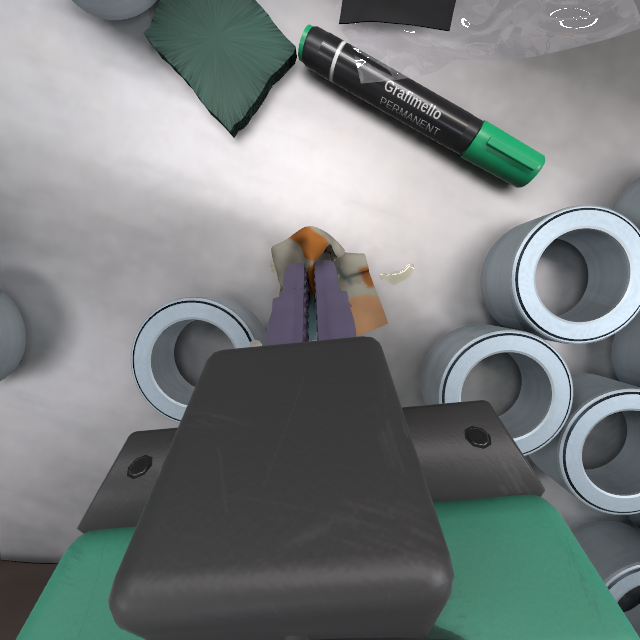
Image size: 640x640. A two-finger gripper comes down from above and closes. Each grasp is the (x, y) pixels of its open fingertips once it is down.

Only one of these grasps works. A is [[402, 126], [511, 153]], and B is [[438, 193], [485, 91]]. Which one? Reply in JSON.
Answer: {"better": "B", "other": "too_narrow"}

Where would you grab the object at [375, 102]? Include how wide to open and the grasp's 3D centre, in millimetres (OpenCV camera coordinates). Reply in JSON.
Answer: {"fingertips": [[404, 153], [448, 93]], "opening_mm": 39, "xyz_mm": [59, -109, 161]}

